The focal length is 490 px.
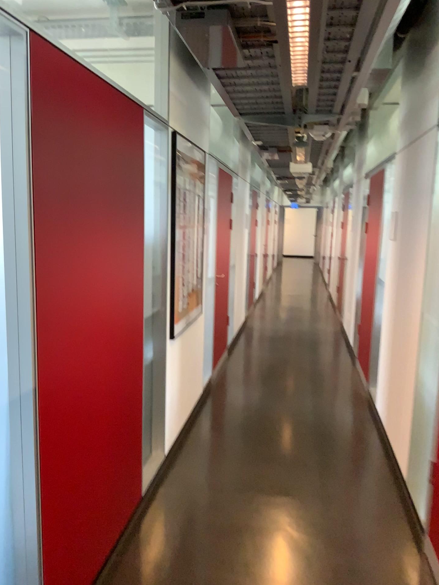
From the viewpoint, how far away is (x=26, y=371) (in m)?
1.59

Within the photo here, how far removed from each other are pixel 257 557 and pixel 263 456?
1.02m

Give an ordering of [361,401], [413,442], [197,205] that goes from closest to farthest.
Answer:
[413,442]
[197,205]
[361,401]

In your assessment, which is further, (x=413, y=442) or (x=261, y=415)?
(x=261, y=415)

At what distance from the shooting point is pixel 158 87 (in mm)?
2759

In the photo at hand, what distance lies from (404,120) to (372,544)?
2502mm

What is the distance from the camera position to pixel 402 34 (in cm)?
284

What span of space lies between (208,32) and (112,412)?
5.44 feet

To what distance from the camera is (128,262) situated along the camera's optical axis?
2379 millimetres

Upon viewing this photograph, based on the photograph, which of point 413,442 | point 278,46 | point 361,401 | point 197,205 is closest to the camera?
point 278,46

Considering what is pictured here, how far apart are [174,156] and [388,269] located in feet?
5.97

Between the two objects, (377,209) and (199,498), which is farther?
(377,209)

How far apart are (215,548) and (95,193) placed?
1788 mm

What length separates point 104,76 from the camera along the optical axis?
2.00 metres

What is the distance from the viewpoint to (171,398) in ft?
11.1

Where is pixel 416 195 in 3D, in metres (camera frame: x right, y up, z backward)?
(1.17, 0.57, -2.91)

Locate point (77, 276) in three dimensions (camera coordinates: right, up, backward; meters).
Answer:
(-0.52, 0.06, -1.81)

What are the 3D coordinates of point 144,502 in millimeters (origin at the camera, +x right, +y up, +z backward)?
(-420, -1170, -2749)

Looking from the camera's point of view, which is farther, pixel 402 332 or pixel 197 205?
pixel 197 205

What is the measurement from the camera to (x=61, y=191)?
64.6 inches

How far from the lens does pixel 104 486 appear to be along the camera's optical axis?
2243mm

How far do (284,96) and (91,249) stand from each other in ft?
5.04

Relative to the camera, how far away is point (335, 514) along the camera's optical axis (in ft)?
9.00
